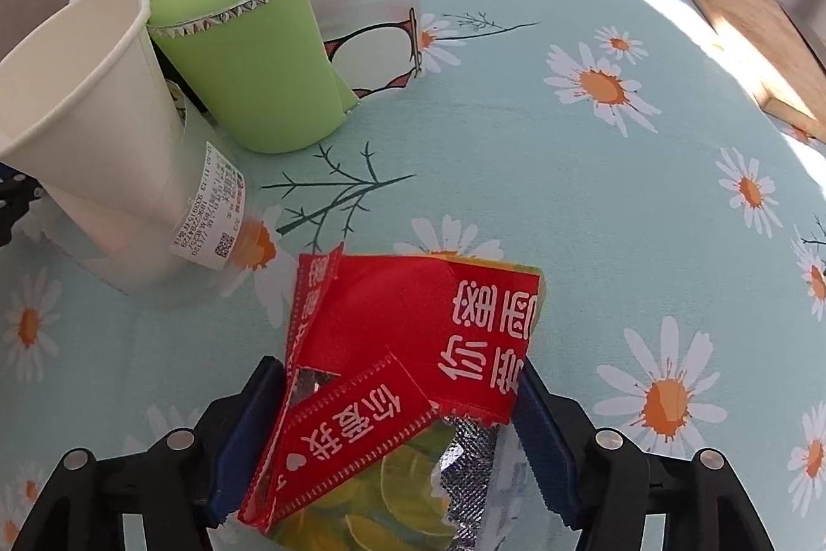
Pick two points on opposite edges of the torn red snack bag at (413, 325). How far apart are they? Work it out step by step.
Real span ≈ 6.0 cm
Endpoints: (323, 304), (526, 352)
Apparent span = sqrt((526 - 323)^2 + (352 - 304)^2) = 209 px
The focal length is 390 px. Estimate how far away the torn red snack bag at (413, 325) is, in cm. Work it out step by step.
Depth = focal length * real span / apparent span = 390 * 6.0 / 209 = 11.2 cm
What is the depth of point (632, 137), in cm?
15.2
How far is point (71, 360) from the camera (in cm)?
13.4
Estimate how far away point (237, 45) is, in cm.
9.4
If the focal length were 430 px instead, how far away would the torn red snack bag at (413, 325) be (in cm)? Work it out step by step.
Depth = focal length * real span / apparent span = 430 * 6.0 / 209 = 12.3 cm
